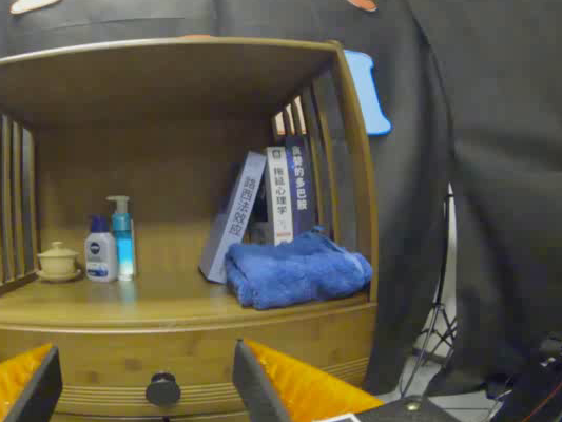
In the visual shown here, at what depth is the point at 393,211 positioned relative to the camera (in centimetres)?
99.6

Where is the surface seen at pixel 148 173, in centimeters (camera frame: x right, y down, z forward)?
(-28.0, -9.4, 69.4)

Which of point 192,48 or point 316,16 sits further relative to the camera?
point 316,16

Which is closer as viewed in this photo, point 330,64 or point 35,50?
point 330,64

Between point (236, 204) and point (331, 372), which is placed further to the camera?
point (236, 204)

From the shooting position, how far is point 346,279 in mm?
418

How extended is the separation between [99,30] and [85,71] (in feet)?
1.59

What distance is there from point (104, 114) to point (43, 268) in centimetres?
37.2

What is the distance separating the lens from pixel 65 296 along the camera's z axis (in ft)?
1.40

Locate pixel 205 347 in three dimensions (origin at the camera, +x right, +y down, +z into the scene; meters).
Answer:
(-0.075, 0.176, 0.355)

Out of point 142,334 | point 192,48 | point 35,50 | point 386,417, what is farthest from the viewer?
point 35,50

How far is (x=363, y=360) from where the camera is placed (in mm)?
420

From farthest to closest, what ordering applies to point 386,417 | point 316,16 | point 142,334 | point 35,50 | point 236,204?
1. point 316,16
2. point 35,50
3. point 236,204
4. point 142,334
5. point 386,417

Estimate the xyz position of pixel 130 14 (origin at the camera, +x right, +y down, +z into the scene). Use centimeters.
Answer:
(-34.7, -62.8, 73.5)

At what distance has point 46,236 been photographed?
613 millimetres

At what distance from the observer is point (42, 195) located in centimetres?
61.3

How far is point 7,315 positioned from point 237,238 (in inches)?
14.95

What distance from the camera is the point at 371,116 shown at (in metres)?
0.98

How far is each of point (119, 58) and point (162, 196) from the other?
0.38m

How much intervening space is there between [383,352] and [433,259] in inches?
15.01

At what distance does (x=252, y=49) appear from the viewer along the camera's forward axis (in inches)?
16.79

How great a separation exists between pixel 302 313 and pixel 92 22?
3.042 ft

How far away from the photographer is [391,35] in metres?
1.05
